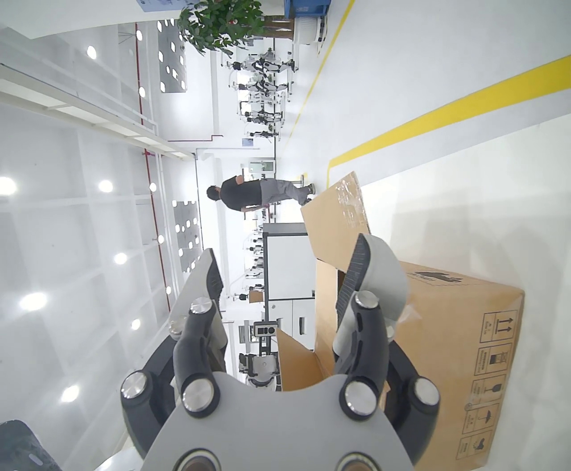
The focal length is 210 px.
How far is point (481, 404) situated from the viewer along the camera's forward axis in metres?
0.226

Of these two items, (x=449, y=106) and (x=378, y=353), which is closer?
(x=378, y=353)

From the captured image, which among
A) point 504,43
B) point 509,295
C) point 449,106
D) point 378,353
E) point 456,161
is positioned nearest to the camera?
point 378,353

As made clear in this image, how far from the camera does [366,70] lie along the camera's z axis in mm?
1748

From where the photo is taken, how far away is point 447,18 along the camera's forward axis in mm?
959

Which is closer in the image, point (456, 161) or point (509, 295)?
point (509, 295)

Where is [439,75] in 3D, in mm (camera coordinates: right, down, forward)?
(780, -826, 1050)

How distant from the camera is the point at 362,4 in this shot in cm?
176.4

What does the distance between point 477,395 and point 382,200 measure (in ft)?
1.324

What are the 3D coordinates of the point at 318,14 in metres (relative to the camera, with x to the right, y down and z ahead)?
(0.400, -2.788, 2.544)

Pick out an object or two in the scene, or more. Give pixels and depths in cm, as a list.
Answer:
- box (447, 321): 21.9 cm

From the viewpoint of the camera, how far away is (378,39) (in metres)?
1.555

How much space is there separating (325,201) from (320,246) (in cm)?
12.1

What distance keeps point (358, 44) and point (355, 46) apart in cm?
5.4

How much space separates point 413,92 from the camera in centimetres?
123.2

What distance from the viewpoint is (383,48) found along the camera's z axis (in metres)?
1.504

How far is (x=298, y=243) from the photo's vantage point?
1046mm

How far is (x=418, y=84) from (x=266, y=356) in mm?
1556
